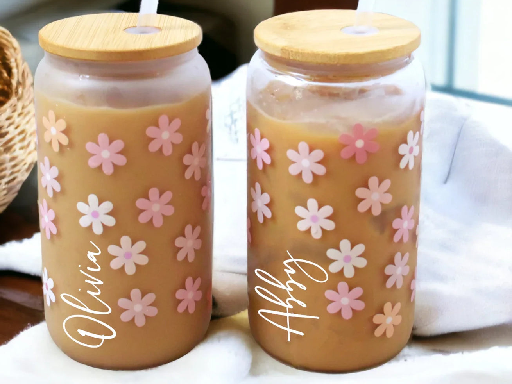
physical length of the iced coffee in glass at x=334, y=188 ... 15 cm
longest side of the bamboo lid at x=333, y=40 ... 7 cm
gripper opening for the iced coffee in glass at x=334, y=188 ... 7 cm
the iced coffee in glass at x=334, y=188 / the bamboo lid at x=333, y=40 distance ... 6 cm
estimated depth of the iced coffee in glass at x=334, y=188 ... 45 cm
